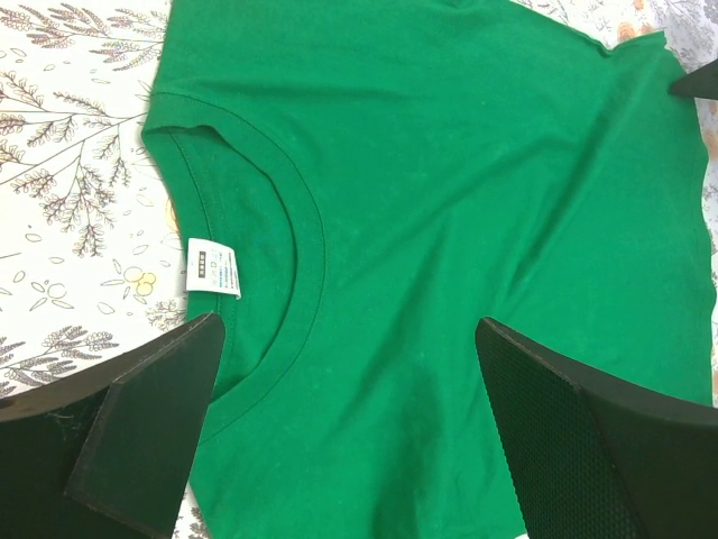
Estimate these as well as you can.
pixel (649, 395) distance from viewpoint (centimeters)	8.2
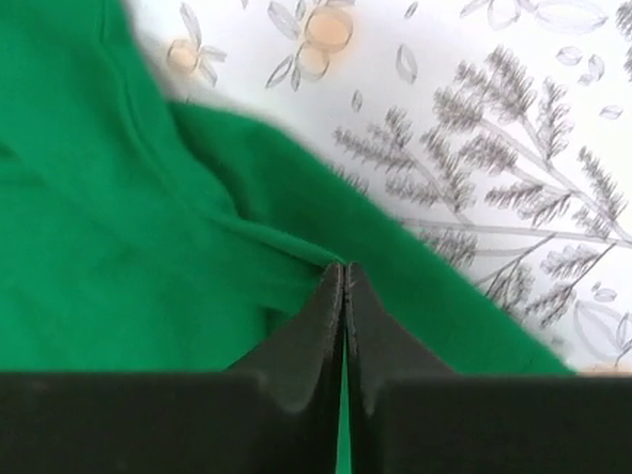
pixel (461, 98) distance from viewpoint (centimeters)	16.3
